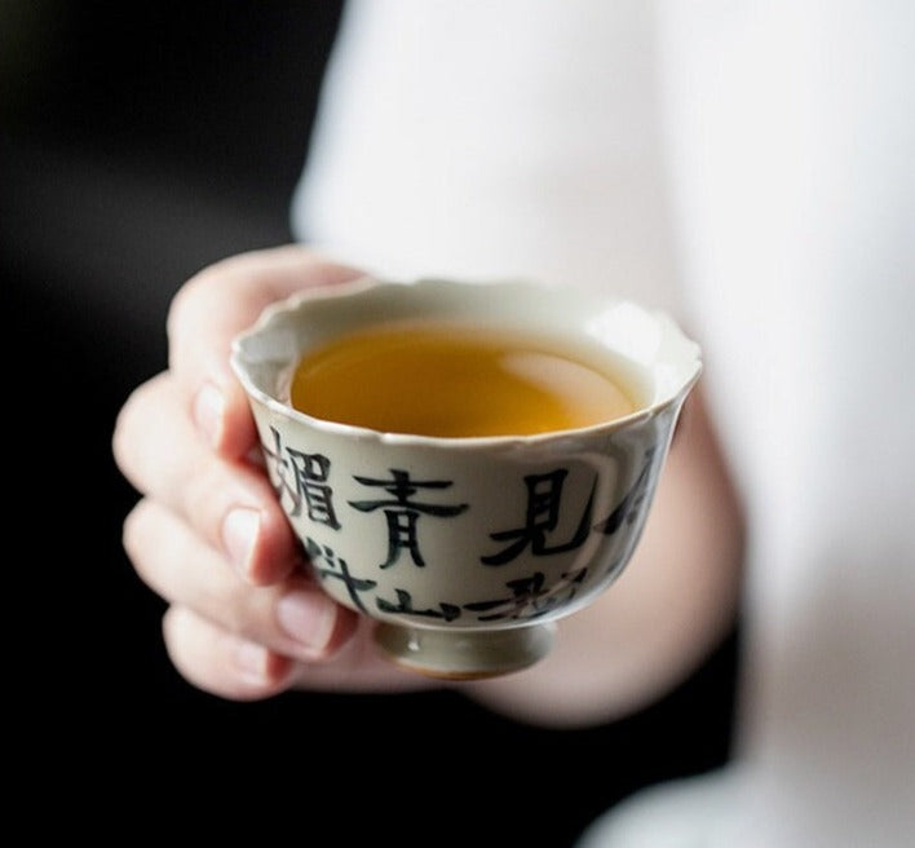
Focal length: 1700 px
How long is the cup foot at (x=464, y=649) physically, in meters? Around 0.028 meters, longest side.
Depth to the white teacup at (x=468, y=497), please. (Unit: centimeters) It's about 24.0 centimeters away.
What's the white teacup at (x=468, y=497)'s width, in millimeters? That'd be about 58 millimeters.
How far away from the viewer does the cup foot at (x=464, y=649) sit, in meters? Around 0.270 meters.
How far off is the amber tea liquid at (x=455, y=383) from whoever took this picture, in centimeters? It's 27.0 centimeters away.
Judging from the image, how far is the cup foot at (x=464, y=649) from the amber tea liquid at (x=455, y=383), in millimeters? roughly 42 millimeters
